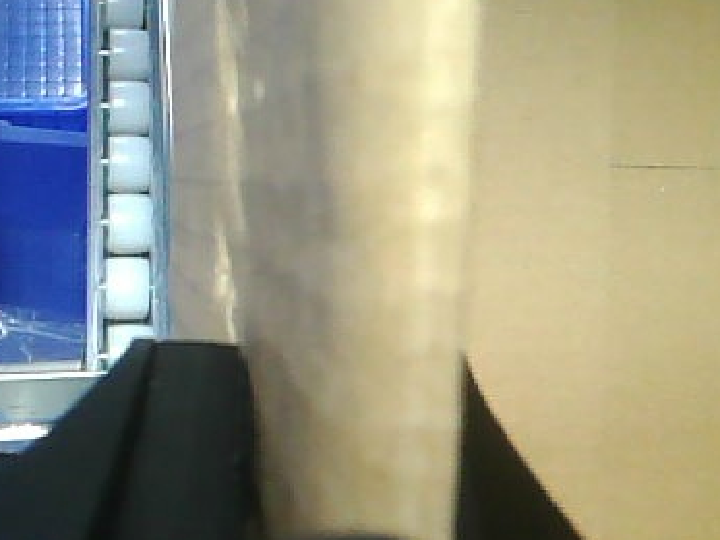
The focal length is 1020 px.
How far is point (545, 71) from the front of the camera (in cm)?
33.0

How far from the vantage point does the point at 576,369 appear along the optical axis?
33.8 centimetres

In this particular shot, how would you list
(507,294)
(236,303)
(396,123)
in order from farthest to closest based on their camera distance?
(507,294) > (236,303) > (396,123)

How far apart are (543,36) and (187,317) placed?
0.646 ft

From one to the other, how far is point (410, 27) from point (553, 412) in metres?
0.28

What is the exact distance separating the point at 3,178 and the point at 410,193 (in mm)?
935

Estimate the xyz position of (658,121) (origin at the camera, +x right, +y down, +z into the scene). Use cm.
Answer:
(9.7, -4.9, 34.2)

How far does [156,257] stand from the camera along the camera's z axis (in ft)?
1.64

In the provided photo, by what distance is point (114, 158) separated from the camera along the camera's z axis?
1.819 feet

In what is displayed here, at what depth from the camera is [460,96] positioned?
6.8cm

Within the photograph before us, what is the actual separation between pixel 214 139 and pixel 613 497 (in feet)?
0.81

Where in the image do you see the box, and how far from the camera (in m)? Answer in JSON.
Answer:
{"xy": [342, 50], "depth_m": 0.074}

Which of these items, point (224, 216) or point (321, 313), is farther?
point (224, 216)

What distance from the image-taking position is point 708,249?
1.149 ft

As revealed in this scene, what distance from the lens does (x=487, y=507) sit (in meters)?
0.09

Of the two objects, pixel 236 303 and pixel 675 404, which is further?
pixel 675 404

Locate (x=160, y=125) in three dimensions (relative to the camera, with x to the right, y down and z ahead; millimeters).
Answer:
(-109, -79, 547)

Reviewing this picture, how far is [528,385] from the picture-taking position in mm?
333
